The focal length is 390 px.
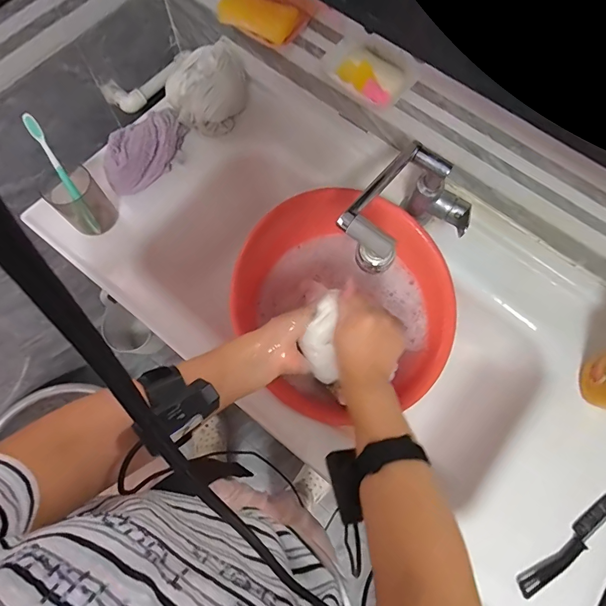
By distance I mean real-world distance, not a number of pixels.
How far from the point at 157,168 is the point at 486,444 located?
70.9 cm

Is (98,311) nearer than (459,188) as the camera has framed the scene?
No

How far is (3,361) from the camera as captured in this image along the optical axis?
112.1cm

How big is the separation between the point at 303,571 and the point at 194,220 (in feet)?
1.92

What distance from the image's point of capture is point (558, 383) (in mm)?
600

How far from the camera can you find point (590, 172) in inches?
20.43

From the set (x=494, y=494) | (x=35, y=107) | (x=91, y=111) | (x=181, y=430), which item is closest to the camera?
(x=181, y=430)

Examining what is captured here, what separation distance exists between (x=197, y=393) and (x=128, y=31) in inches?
33.86

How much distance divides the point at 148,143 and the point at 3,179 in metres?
0.39

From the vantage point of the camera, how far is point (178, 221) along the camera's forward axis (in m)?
0.72

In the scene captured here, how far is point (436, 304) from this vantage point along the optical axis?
0.66 metres

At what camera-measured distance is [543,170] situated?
1.808ft

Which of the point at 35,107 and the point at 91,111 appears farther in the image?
the point at 91,111

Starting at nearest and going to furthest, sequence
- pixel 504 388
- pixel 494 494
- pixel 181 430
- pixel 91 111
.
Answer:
pixel 181 430 < pixel 494 494 < pixel 504 388 < pixel 91 111

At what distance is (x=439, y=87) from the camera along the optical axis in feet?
1.85

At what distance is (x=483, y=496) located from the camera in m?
0.56

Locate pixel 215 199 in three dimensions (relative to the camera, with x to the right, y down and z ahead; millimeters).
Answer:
(-164, -195, 739)

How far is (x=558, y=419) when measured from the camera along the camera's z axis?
23.06 inches

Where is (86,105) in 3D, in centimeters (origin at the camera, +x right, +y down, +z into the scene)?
(-46.4, -42.3, 83.7)

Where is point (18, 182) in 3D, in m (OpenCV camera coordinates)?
(-0.602, -0.255, 0.828)

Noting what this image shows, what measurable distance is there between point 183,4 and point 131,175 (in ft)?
1.56

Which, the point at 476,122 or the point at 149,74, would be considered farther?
the point at 149,74

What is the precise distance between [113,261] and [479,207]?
0.64 m
